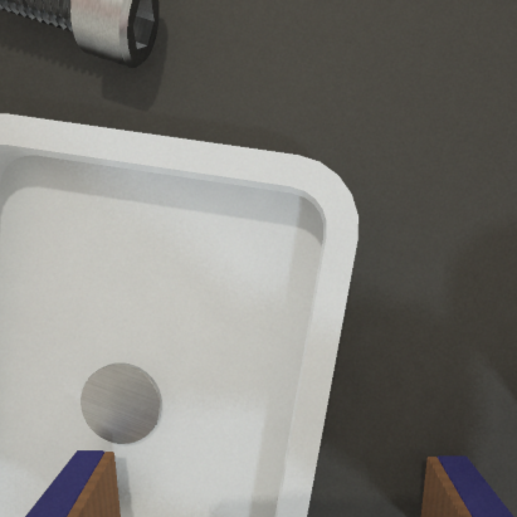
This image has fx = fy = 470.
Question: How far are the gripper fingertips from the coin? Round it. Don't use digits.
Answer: four centimetres

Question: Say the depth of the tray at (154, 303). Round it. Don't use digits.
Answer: twelve centimetres

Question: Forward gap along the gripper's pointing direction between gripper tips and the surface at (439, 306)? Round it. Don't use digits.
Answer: one centimetre

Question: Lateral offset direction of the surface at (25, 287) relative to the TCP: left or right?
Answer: left

